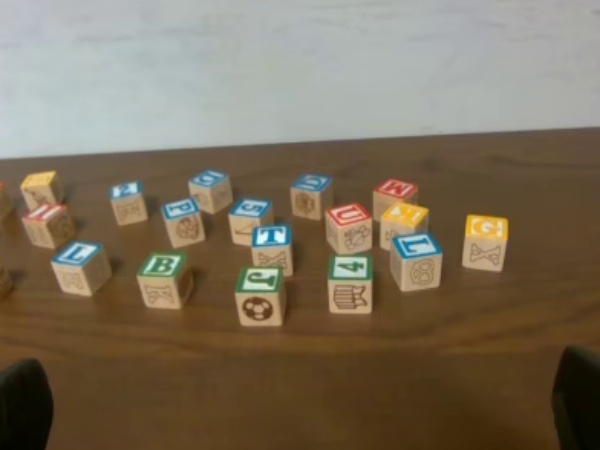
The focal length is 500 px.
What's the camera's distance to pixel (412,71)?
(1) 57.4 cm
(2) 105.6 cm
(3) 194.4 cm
1
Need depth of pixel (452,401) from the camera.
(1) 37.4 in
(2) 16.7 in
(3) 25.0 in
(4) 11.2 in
4
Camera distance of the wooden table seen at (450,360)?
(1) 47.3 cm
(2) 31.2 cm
2
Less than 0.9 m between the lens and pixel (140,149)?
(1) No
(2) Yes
2
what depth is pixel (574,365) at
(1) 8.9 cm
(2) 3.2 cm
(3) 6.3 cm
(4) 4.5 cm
1
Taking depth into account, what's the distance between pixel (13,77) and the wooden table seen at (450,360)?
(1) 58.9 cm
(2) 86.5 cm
1
